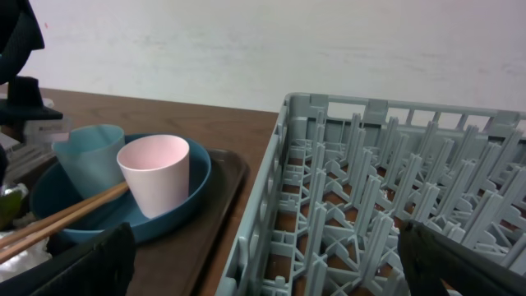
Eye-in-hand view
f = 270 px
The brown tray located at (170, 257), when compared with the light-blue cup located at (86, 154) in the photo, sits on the right.
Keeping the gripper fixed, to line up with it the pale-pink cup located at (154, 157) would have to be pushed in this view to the right.
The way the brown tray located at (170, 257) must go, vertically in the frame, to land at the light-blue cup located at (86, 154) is up.
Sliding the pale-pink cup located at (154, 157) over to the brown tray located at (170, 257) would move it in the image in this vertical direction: down.
